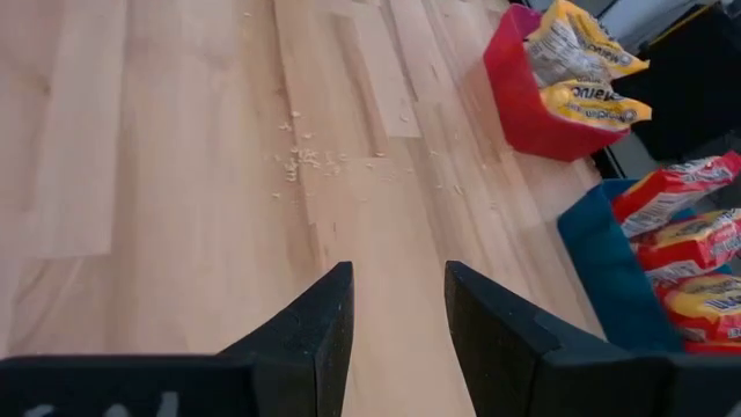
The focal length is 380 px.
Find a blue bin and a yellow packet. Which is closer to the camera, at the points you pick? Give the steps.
Blue bin: pixel (637, 326), depth ≈ 32.9 cm
Yellow packet: pixel (585, 102), depth ≈ 39.5 cm
Comparison: 32.9 < 39.5
Closer: blue bin
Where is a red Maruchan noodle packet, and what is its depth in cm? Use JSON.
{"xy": [673, 187], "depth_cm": 30.6}
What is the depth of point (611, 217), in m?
0.34
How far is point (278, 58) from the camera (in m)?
0.38
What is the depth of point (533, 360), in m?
0.06
